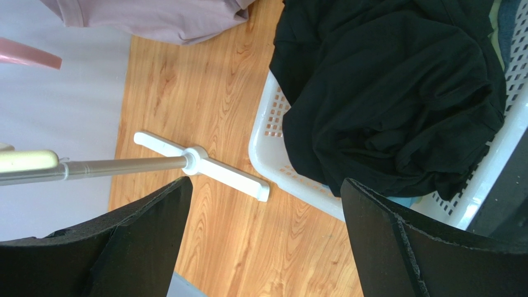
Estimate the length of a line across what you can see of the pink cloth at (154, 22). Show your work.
True size ≈ 26.6 cm
Edge pixels: (64, 22), (243, 22)
Size in the image = 243 − 64 = 179 px
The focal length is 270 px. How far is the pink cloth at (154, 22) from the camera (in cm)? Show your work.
Distance = focal length × true size / size in the image = 270 × 26.6 / 179 = 40.1 cm
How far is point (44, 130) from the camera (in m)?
0.56
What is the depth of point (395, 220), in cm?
8.7
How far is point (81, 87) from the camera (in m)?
0.60
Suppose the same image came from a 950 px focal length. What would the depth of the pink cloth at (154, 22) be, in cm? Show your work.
Distance = focal length × true size / size in the image = 950 × 26.6 / 179 = 141.2 cm
